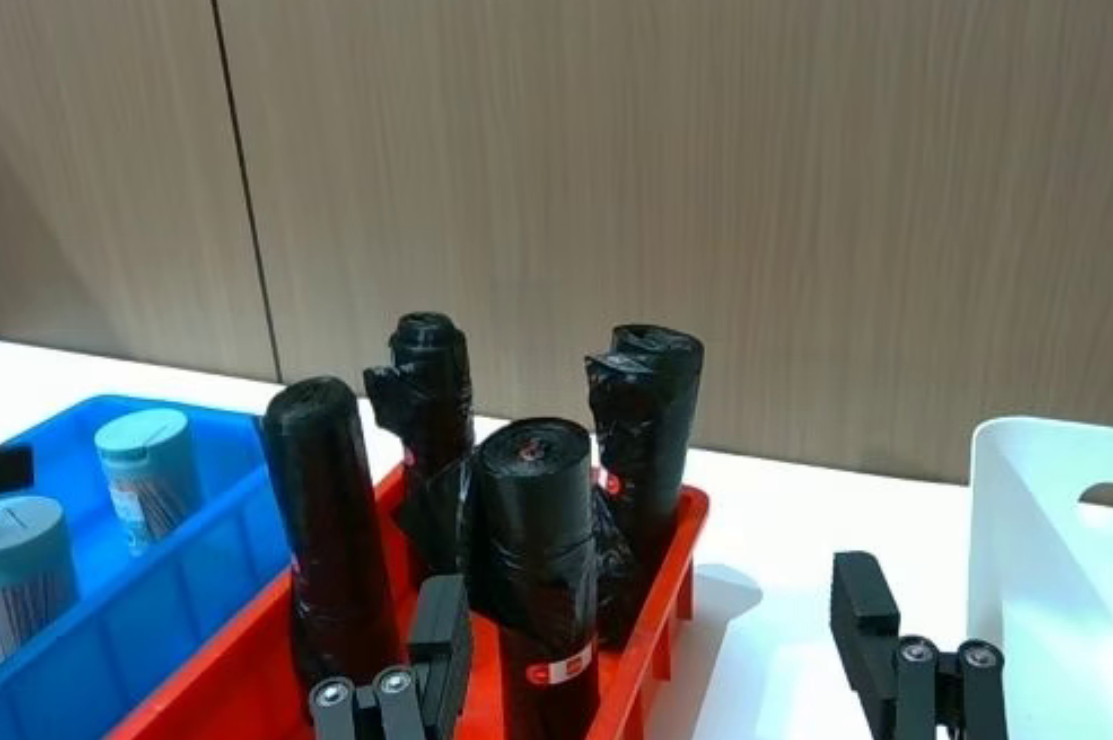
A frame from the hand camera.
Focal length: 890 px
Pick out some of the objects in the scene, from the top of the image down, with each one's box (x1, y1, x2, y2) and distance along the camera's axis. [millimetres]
1. black garbage bag roll: [363, 311, 474, 580], 452 mm
2. black garbage bag roll: [587, 325, 704, 575], 421 mm
3. black garbage bag roll: [260, 377, 400, 697], 391 mm

